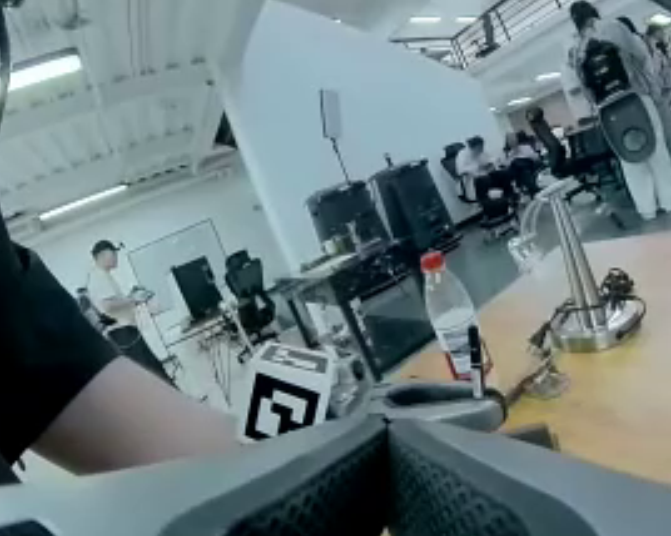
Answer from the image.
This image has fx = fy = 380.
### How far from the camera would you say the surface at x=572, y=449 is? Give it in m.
0.35

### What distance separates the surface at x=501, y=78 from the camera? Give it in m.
4.56

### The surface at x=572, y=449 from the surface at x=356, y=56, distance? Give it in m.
4.07

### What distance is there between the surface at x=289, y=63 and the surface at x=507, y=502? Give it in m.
3.86

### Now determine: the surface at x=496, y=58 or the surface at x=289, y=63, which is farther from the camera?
surface at x=496, y=58

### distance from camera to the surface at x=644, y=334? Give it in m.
0.44

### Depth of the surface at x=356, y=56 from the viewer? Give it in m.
3.62

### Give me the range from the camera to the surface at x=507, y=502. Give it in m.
0.06

